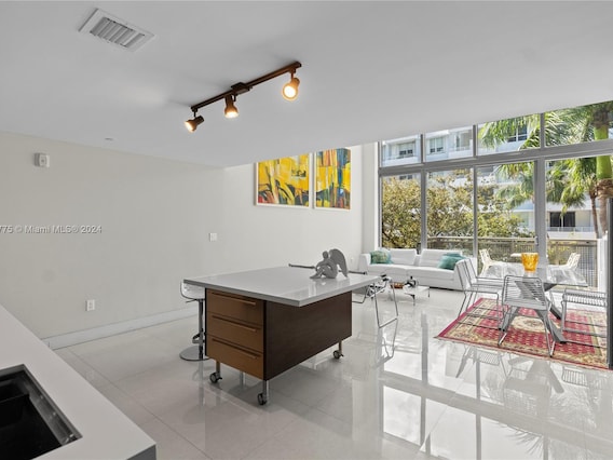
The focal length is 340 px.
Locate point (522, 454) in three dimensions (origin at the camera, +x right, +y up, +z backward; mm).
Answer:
(1236, -1278, -1920)

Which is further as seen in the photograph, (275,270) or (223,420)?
(275,270)

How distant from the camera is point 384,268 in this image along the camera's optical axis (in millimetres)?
7008

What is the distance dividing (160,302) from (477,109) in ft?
13.8

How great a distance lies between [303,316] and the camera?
8.88 ft

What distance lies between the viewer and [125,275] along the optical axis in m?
4.13

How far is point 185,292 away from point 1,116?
2151mm

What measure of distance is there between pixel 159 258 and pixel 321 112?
9.63 feet

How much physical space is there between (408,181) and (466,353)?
17.0 ft

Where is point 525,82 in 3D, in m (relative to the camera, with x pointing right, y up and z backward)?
(1.44, 0.97, -2.21)

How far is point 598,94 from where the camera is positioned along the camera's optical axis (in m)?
2.40

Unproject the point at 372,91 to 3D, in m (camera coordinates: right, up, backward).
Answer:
(0.47, 0.98, -2.40)

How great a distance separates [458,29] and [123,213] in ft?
12.8

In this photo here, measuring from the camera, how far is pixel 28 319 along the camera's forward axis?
3.39m

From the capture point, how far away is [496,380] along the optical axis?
2.81 m

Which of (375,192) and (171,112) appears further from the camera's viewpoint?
(375,192)

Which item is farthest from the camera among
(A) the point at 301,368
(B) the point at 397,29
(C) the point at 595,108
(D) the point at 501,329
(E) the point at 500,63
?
(C) the point at 595,108

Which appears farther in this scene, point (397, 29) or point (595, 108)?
point (595, 108)

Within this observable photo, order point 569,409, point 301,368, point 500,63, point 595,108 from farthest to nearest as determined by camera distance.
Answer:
1. point 595,108
2. point 301,368
3. point 569,409
4. point 500,63

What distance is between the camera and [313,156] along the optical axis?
6.87 m

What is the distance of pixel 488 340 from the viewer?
3759mm

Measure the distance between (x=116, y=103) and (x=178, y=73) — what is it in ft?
2.65

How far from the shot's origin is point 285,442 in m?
2.04
